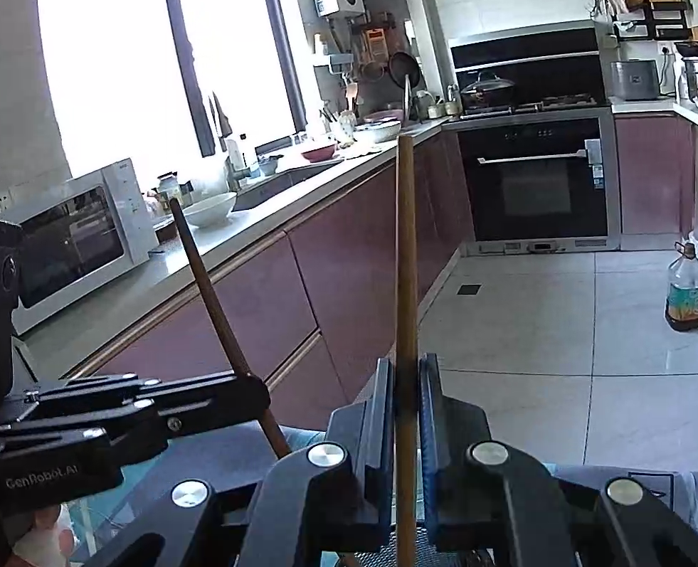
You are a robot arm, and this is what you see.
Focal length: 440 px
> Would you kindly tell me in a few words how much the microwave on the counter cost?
Can't tell from the photo
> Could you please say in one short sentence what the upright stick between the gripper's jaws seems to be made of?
It seems to be made of wood or bamboo.
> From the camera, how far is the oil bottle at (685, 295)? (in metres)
1.30 meters
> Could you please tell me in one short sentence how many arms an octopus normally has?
An octopus normally has eight arms.
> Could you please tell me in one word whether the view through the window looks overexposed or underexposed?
Overexposed
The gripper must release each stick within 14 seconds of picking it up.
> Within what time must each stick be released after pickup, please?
Within 14 seconds
